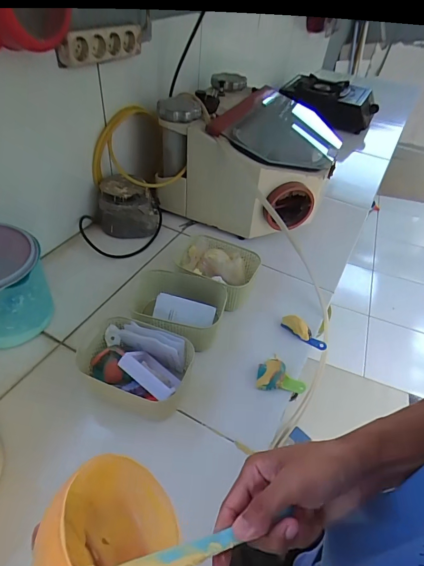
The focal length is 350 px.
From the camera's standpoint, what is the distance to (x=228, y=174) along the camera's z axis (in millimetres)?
763

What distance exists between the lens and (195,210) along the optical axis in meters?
0.856

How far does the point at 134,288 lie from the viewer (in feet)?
2.384

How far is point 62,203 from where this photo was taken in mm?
1004

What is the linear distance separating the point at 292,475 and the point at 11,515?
0.386 metres

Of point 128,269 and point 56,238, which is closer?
point 128,269

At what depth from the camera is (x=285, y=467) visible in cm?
28.8

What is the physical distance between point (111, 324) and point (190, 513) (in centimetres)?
34.7

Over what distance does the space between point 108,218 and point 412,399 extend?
1.430 metres

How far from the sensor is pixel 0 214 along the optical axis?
3.250 feet

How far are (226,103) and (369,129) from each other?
810mm

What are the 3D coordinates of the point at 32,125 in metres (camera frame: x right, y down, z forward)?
(-0.409, -0.358, 0.802)

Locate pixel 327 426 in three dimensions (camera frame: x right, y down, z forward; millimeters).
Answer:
(478, 592, 1455)

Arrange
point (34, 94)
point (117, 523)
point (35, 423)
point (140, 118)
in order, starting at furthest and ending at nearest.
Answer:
point (140, 118) > point (34, 94) > point (35, 423) > point (117, 523)

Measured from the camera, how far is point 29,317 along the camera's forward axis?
60.0 cm

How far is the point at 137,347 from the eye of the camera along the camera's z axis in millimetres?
588

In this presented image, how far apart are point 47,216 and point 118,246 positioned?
336 millimetres

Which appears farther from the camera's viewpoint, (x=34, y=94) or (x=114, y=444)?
(x=34, y=94)

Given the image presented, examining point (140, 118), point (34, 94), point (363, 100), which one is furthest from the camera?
point (363, 100)

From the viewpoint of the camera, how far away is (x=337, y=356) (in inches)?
71.43

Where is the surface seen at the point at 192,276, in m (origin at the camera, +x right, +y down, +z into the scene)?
(-0.037, -0.013, 0.662)

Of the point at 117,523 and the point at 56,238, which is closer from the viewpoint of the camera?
the point at 117,523

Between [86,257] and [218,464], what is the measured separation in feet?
1.678
